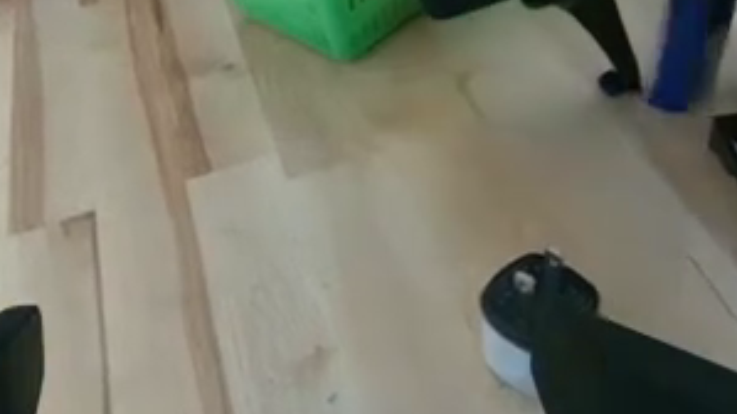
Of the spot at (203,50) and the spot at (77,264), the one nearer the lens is the spot at (77,264).
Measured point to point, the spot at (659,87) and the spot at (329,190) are 13.7 centimeters apart.
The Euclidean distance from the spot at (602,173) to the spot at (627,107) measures 4.0 centimeters.
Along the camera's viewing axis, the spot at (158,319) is 30.5 centimeters out.
